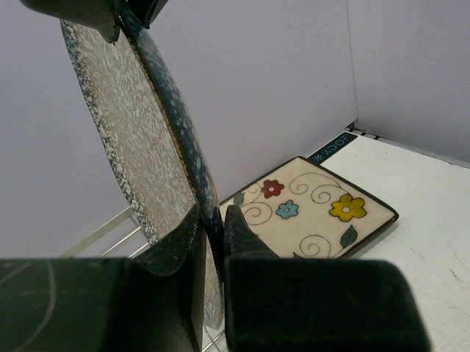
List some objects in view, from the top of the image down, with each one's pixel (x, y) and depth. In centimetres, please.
1. square floral plate: [301, 207], 43.8 cm
2. metal wire dish rack: [122, 235], 42.9 cm

